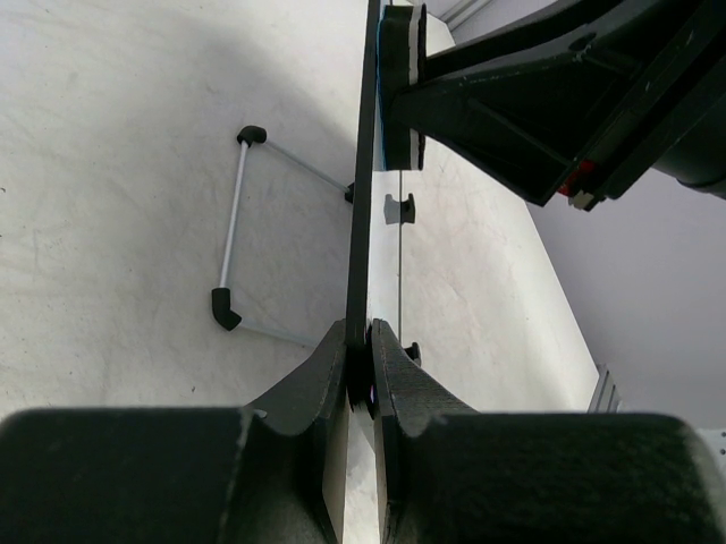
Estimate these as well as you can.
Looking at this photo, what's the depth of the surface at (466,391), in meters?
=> 0.43 meters
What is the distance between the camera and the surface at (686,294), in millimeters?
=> 743 millimeters
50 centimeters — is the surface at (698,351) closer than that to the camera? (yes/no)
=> no
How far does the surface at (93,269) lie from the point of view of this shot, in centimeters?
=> 22 centimeters
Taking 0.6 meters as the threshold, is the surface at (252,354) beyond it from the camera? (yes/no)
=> no
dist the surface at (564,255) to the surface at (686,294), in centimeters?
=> 20 centimeters
